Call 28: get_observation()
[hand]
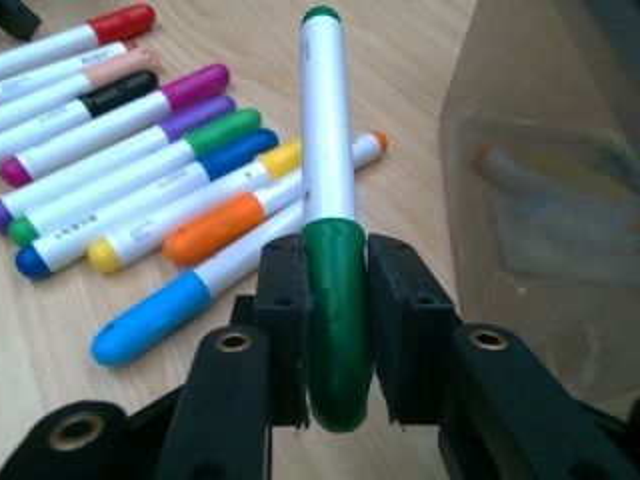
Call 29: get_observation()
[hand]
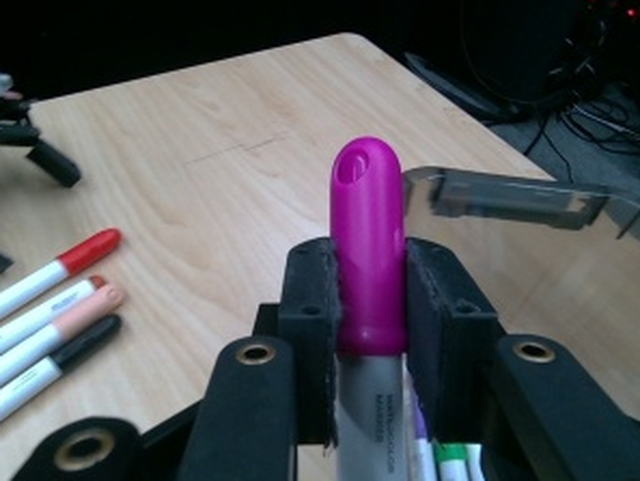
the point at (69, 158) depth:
16.5 in
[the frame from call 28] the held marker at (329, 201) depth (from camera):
4.6 in
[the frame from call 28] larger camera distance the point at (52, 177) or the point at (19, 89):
the point at (19, 89)
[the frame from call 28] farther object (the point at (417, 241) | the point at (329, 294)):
the point at (417, 241)
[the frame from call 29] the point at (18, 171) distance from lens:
15.9 in
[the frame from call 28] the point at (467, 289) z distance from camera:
8.0 in
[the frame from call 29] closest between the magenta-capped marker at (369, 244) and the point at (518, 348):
the point at (518, 348)
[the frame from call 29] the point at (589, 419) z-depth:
2.1 in
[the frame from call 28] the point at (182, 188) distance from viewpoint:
8.0 in
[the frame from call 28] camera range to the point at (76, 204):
7.4 in
